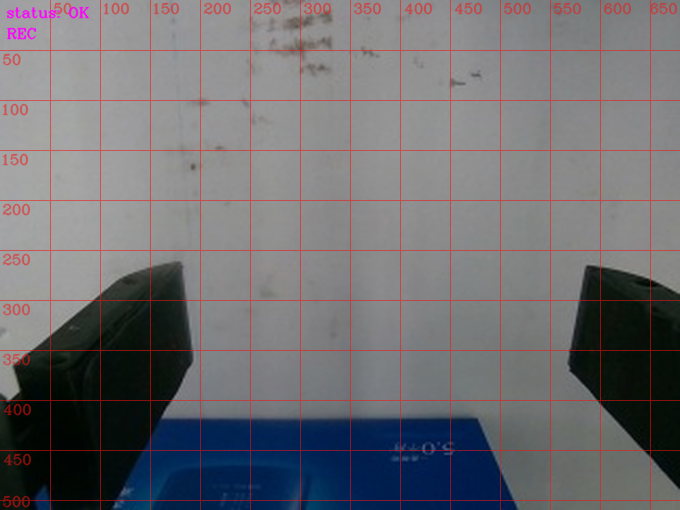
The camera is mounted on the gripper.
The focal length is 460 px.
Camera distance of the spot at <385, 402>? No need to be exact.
~0.26 m

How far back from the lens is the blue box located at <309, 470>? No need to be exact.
~0.22 m

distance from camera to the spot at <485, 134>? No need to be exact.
~0.23 m

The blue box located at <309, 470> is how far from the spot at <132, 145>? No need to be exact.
~0.18 m

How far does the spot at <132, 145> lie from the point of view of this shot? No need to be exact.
~0.23 m

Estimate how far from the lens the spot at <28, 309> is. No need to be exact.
~0.25 m

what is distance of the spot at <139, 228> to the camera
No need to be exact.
~0.24 m

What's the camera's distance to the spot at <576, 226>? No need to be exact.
~0.24 m

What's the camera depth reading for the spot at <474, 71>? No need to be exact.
~0.22 m

